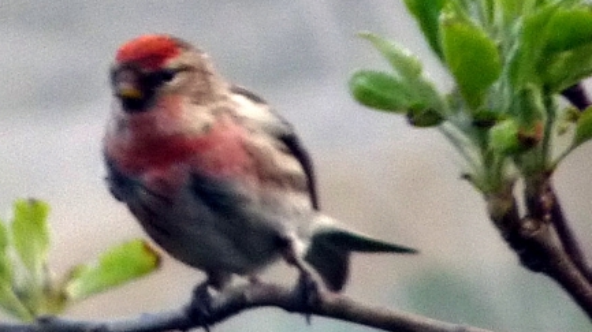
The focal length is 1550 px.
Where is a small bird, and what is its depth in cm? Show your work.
Location: (216, 171)
Endpoints: (112, 67), (339, 288)
Size in the image = sqrt((339 - 112)^2 + (288 - 67)^2) = 317 px
Physical size: about 9.8 cm
Distance = focal length * physical size / size in the image = 1550 * 9.8 / 317 = 47.9 cm
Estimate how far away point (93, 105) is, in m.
0.703
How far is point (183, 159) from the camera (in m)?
0.463
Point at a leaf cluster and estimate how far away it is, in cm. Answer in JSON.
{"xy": [28, 264], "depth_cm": 38.8}
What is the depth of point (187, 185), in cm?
46.5
